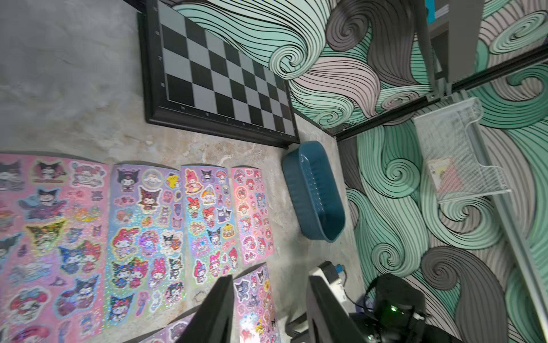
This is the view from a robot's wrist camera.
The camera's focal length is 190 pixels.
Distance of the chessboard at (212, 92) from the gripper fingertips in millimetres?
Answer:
My estimate: 319 mm.
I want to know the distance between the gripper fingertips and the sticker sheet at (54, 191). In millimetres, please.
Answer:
About 246 mm from the sticker sheet at (54, 191).
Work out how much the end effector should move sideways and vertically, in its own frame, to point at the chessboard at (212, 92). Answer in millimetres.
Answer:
You'd move 101 mm to the left and 57 mm up.
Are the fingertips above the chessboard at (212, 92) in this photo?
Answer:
No.
